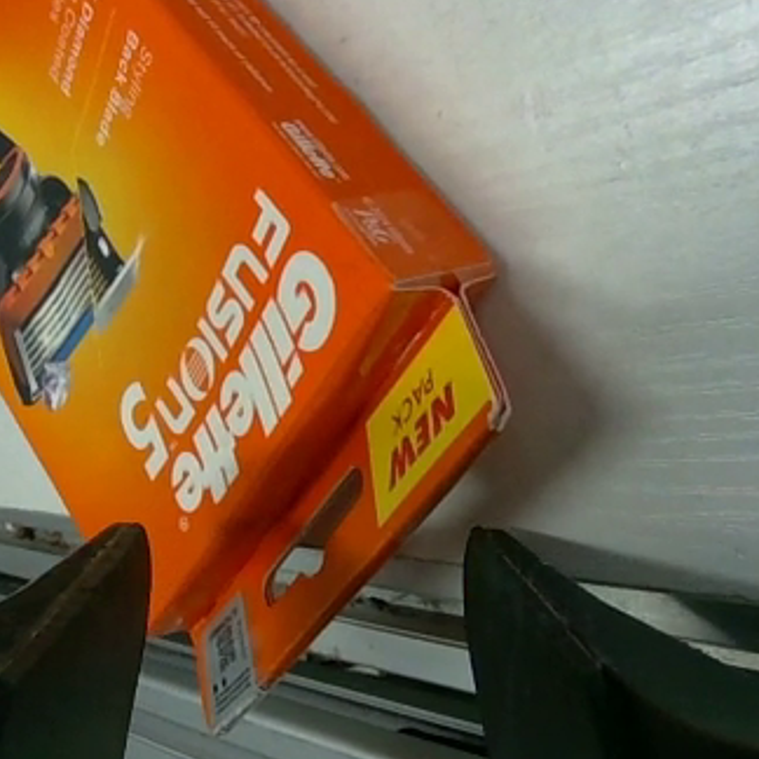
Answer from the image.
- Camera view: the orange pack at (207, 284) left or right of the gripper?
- left
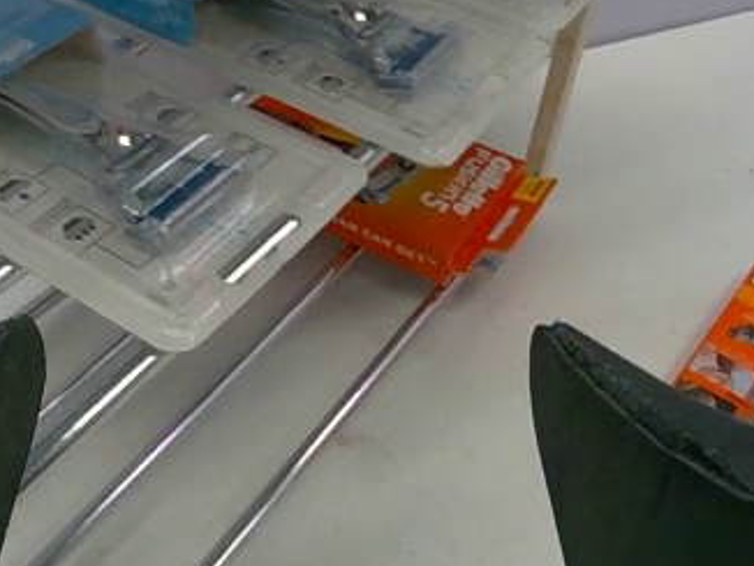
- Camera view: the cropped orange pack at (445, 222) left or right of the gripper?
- right
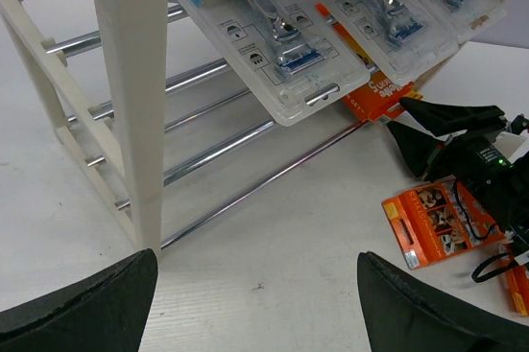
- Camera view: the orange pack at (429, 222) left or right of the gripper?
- right
